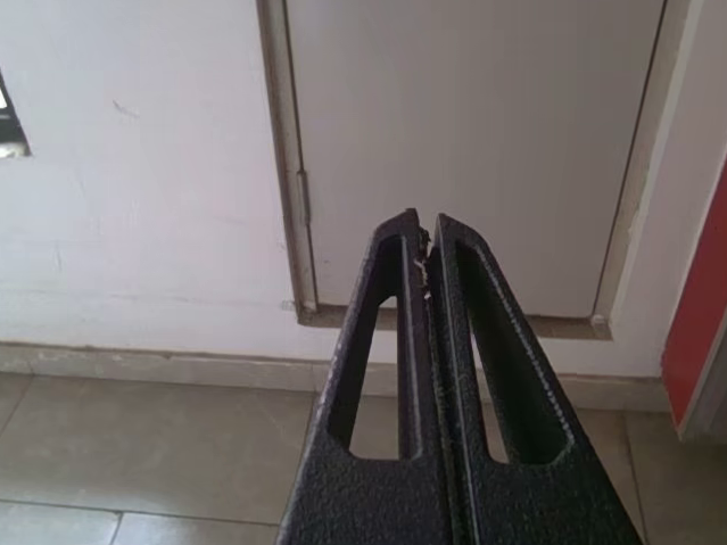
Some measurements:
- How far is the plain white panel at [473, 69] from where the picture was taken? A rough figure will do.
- The distance from the camera to the plain white panel at [473, 69] is 105 centimeters.
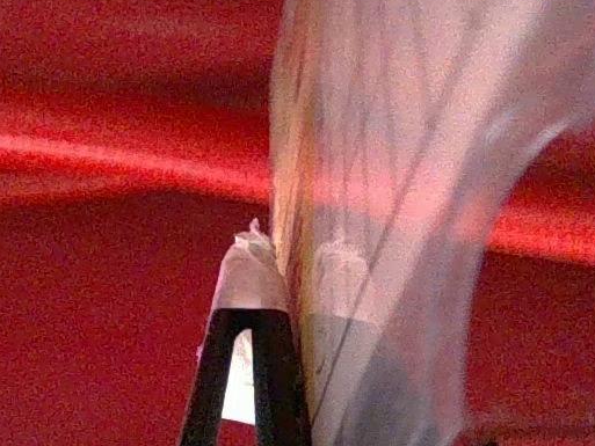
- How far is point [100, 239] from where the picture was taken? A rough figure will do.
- The distance from the camera to point [100, 239] is 27 centimeters.
